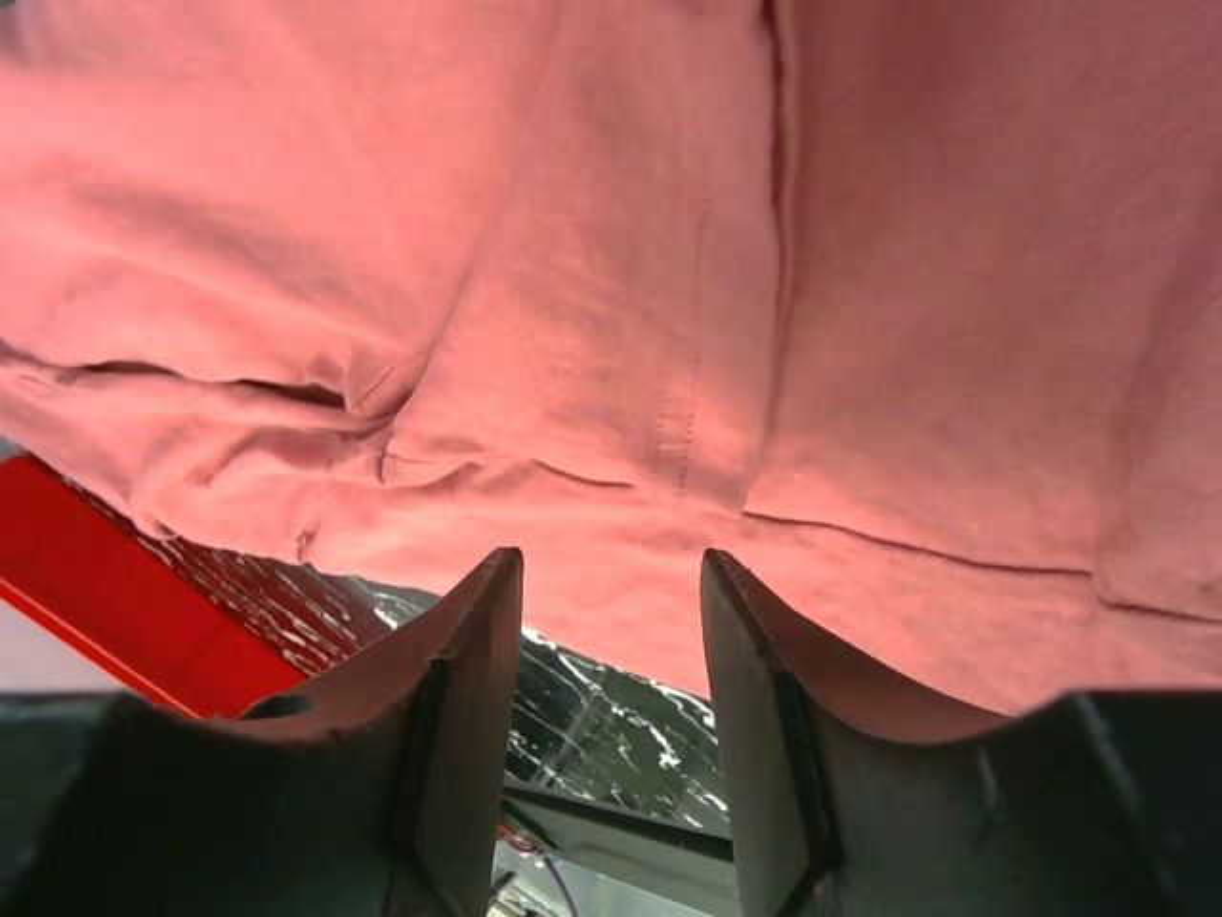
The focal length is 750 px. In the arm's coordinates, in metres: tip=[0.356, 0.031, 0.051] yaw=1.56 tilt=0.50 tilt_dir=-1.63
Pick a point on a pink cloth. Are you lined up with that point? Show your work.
Pink cloth: at (833, 291)
Going straight down, the gripper lands at: (670, 471)
Error right in the picture ≈ 0.024 m
Error up in the picture ≈ 0.052 m
Picture right, in the arm's axes = (cos(yaw), sin(yaw)) = (cos(1.56), sin(1.56)) = (0.011, 1.000)
Picture up, in the arm's axes = (-sin(yaw), cos(yaw)) = (-1.000, 0.011)
Move = error right × picture right + error up × picture up = 0.024 × (0.011, 1.000) + 0.052 × (-1.000, 0.011) = (-0.052, 0.025) m
New position = tip + move = (0.356, 0.031) + (-0.052, 0.025) = (0.304, 0.056) m
Distance to move = √((-0.052)² + 0.025²) = 0.058 m
Lined up (within 0.02 m)? 0.058 ≥ 0.02, so no
